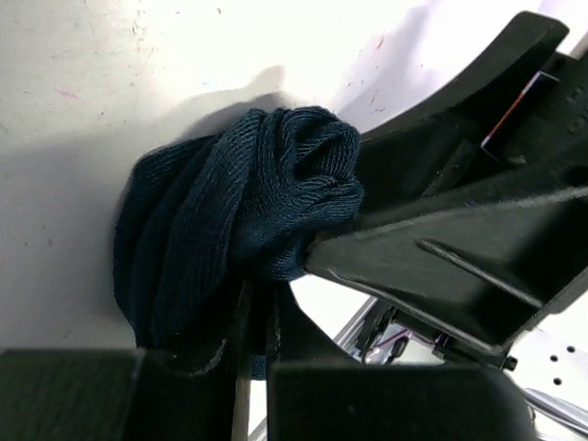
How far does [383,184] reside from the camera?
169 mm

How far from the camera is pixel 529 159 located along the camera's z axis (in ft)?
0.527

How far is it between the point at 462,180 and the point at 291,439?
0.171m

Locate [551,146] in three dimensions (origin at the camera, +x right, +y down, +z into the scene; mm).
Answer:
(95, -27, 155)

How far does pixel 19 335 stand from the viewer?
90 millimetres

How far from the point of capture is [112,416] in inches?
1.19

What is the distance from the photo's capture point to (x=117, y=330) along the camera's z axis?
0.388ft

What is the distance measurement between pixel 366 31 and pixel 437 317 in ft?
0.380

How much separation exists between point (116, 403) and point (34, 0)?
6.8 centimetres

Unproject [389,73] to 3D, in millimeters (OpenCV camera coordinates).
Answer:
(48, -74, 212)

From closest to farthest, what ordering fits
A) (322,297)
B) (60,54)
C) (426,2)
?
(60,54), (426,2), (322,297)

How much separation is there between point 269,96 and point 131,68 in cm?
5.4

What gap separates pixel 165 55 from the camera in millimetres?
93

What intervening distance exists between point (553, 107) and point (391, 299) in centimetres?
9.6

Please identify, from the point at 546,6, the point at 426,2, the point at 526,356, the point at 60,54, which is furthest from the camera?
the point at 546,6

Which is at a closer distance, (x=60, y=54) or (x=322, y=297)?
(x=60, y=54)

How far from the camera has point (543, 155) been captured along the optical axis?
157 millimetres

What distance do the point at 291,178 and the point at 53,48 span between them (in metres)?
0.066

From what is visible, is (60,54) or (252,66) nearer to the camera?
(60,54)

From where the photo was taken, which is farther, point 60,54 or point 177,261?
point 177,261

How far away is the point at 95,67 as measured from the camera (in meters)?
0.080

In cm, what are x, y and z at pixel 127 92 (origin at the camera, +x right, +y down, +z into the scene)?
(-3.6, -2.8, 8.9)

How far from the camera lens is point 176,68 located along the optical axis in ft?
0.318
